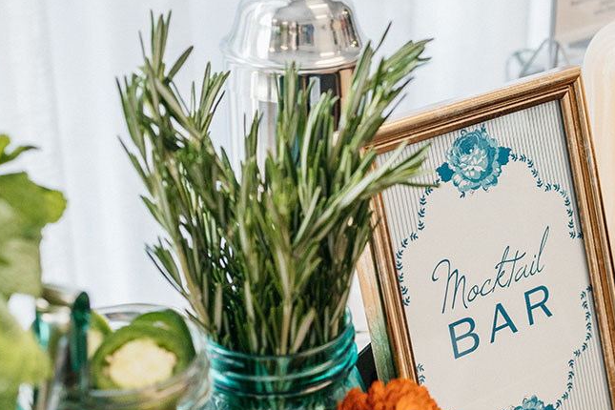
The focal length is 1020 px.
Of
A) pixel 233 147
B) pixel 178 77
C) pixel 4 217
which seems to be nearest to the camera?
pixel 4 217

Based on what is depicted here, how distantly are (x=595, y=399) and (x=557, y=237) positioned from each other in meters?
0.10

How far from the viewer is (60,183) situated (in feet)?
2.60

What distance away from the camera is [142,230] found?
0.90 m

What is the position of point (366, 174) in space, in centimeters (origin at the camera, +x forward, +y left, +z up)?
(43, -3, 1)

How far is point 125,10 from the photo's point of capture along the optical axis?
2.64ft

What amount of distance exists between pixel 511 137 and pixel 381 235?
95 millimetres

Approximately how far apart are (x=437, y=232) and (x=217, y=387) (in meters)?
0.14

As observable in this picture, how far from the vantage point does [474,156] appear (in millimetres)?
502

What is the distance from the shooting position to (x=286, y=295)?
39cm

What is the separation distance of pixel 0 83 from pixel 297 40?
31 cm

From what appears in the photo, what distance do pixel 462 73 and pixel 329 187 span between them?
2.20ft

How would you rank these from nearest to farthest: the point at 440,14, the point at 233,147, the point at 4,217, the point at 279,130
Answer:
the point at 4,217 < the point at 279,130 < the point at 233,147 < the point at 440,14

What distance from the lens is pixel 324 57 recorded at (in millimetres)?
514

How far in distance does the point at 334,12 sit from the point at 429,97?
558 millimetres

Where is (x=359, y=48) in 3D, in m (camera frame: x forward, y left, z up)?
(0.53, -0.03, 0.08)

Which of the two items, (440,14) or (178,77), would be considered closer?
(178,77)

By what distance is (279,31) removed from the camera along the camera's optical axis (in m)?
0.51

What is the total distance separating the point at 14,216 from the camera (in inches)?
12.1

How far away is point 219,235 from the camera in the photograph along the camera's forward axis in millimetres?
422

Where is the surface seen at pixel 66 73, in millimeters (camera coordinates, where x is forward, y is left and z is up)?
(810, 186, 102)

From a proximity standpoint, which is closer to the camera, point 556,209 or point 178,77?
point 556,209

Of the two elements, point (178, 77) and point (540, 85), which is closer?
point (540, 85)
